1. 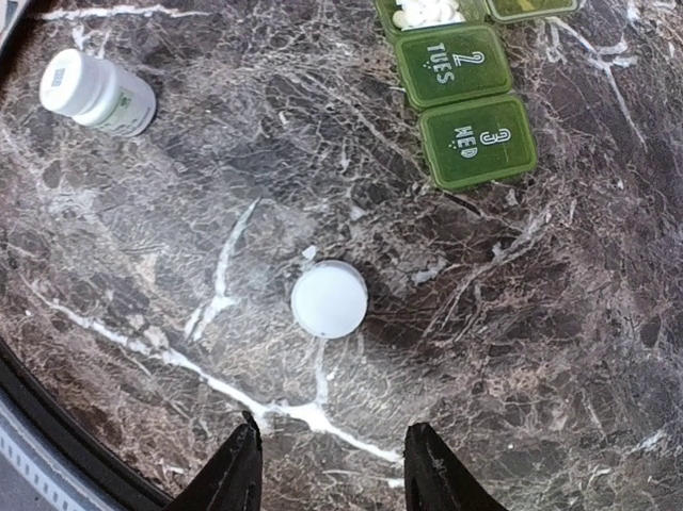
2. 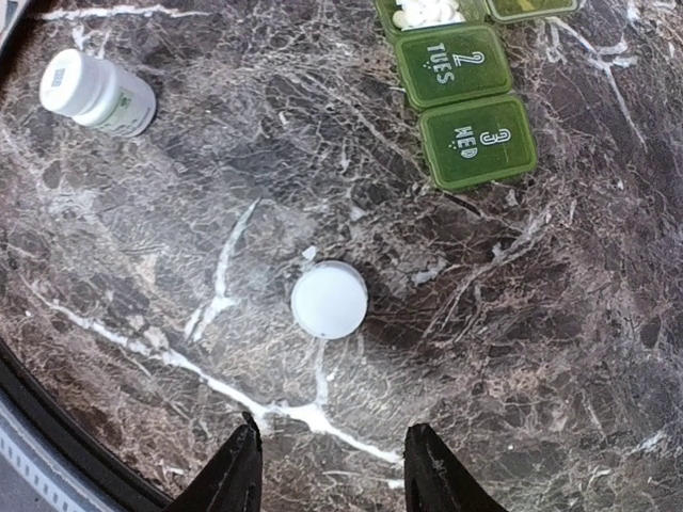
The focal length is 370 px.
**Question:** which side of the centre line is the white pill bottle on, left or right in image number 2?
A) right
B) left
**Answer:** B) left

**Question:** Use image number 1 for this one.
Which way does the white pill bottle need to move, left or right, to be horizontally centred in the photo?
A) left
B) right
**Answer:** B) right

